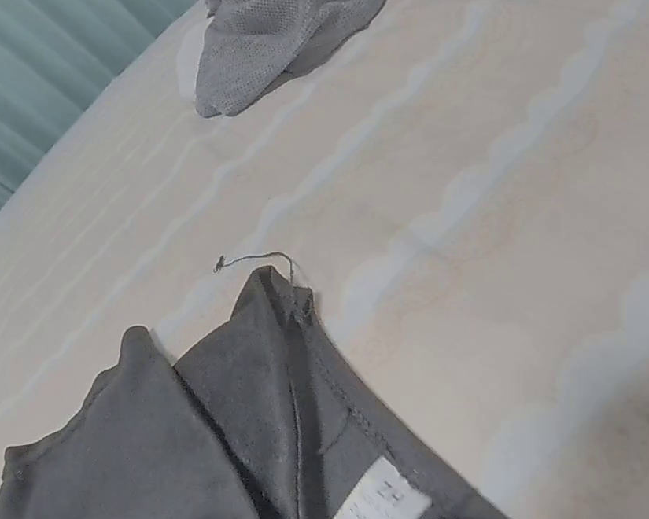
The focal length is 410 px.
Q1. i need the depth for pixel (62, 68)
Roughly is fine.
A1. 1.18 metres

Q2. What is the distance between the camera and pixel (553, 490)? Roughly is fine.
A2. 0.09 metres

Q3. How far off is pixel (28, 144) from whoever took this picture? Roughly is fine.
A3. 1.23 metres

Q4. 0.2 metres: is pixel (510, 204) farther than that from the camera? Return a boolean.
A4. false

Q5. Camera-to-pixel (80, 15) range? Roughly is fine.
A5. 1.13 metres

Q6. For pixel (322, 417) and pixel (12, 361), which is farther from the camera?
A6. pixel (12, 361)

